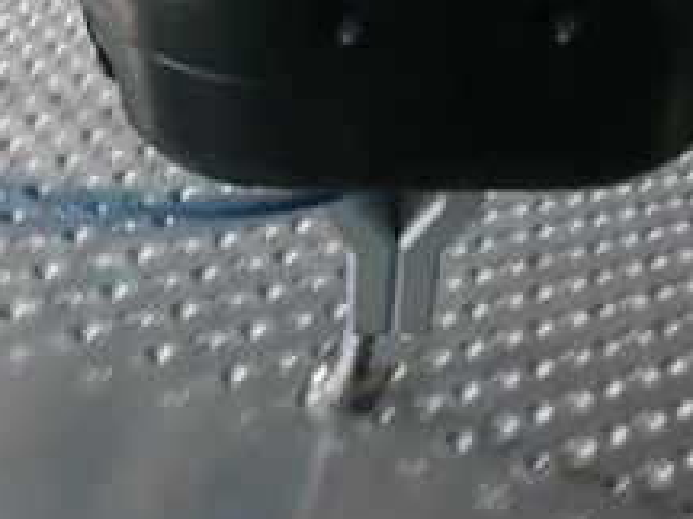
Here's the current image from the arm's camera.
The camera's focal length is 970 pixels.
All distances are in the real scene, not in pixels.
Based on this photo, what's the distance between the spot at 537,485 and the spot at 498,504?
approx 1.4cm
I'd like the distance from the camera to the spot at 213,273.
About 28.7cm.
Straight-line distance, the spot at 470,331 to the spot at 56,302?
11.9cm
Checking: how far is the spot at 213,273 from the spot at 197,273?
roughly 0.5cm
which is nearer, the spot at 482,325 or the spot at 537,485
The nearer one is the spot at 537,485.
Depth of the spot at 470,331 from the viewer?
Maybe 29.0cm.
